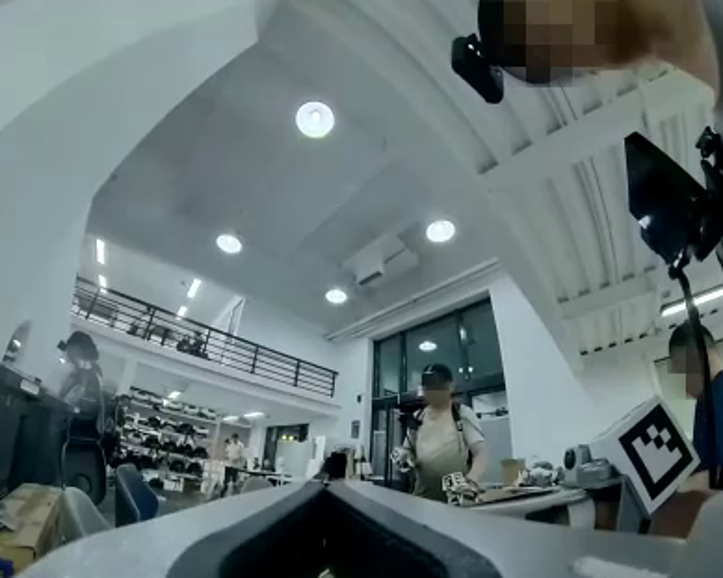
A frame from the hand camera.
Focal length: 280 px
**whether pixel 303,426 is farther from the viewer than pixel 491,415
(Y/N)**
Y

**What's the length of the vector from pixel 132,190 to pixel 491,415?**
7.88 m

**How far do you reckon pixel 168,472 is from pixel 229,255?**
4.62 m

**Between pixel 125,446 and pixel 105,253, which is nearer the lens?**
pixel 125,446

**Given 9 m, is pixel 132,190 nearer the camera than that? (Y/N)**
Y

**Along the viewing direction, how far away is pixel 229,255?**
5.69 m

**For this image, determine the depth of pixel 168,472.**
3.60 m

